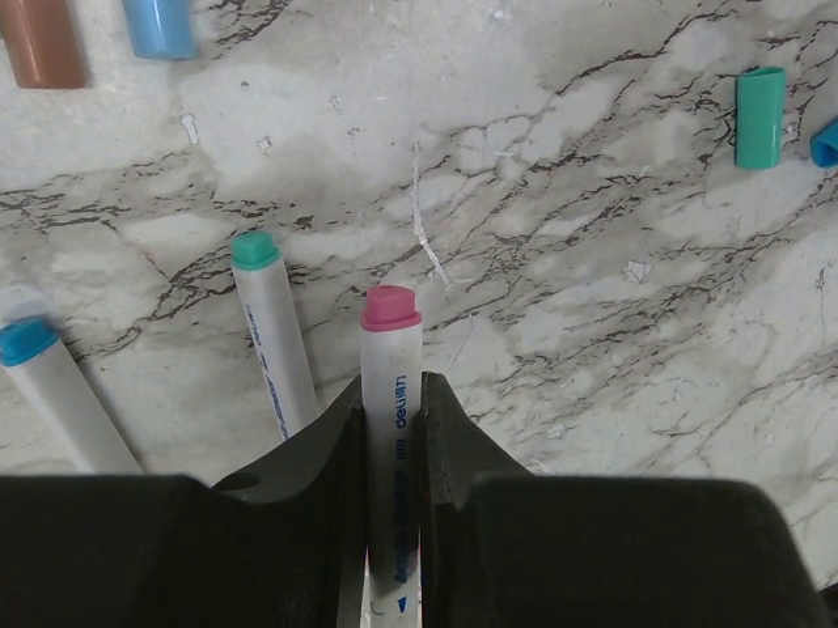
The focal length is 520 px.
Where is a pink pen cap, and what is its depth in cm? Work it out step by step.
Position in the image: (390, 304)
Opposite edges: (364, 308), (415, 308)
Apparent size = 415 - 364 = 51 px
Physical size ~ 1.0 cm
Distance = focal length * physical size / apparent size = 520 * 1.0 / 51 = 10.2 cm
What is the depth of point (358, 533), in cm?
9.3
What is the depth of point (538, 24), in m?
0.137
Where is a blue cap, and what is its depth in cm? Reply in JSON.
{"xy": [30, 336], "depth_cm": 12.2}
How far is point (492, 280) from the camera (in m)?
0.165
